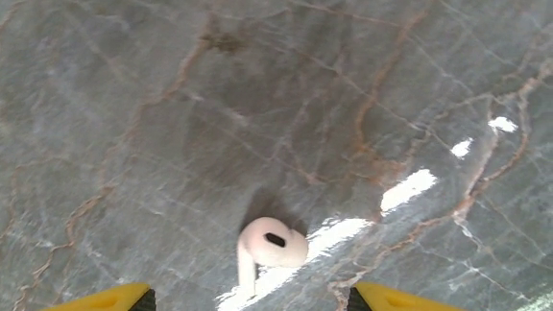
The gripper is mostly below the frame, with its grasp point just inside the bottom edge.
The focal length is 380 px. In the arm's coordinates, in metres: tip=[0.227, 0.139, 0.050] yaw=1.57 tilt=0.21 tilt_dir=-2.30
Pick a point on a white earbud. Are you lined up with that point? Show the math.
White earbud: pixel (268, 243)
Going straight down, the gripper lands at: (262, 249)
Error right in the image ≈ 0.001 m
Error up in the image ≈ 0.002 m
Image right, in the arm's axes = (cos(yaw), sin(yaw)) = (cos(1.57), sin(1.57)) = (0.001, 1.000)
Image up, in the arm's axes = (-sin(yaw), cos(yaw)) = (-1.000, 0.001)
Move = error right × image right + error up × image up = 0.001 × (0.001, 1.000) + 0.002 × (-1.000, 0.001) = (-0.002, 0.001) m
New position = tip + move = (0.227, 0.139) + (-0.002, 0.001) = (0.225, 0.140) m
Length of the move = √((-0.002)² + 0.001²) = 0.002 m
Lined up (within 0.02 m)? 0.002 < 0.02, so yes
